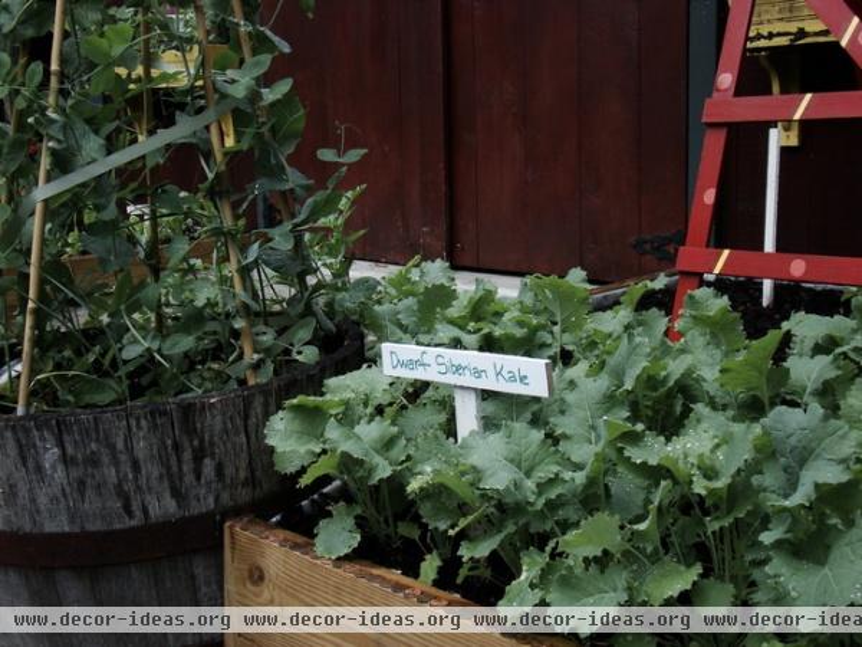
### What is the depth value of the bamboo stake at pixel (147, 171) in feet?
The bamboo stake at pixel (147, 171) appears at a camera distance of 7.3 feet.

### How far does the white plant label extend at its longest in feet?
Lengthwise, the white plant label comes in at around 0.7 feet.

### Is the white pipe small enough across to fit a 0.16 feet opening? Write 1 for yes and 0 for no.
1

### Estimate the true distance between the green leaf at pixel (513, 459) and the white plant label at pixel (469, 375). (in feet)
Going straight from the green leaf at pixel (513, 459) to the white plant label at pixel (469, 375) covers 0.5 feet.

